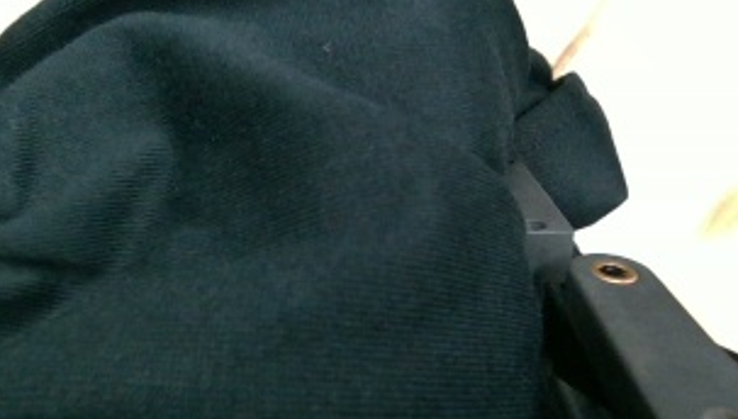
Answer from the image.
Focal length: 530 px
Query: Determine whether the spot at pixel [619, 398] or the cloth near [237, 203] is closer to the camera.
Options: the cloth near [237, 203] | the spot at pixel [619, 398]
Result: the spot at pixel [619, 398]
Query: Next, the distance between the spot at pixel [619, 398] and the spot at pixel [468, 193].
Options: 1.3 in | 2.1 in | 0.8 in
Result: 1.3 in
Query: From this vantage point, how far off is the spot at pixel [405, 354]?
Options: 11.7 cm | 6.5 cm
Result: 6.5 cm
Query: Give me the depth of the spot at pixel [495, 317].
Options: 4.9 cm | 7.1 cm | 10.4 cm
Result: 7.1 cm
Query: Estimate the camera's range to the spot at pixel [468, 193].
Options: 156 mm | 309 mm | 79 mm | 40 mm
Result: 79 mm
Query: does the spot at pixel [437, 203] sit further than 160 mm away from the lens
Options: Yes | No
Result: No
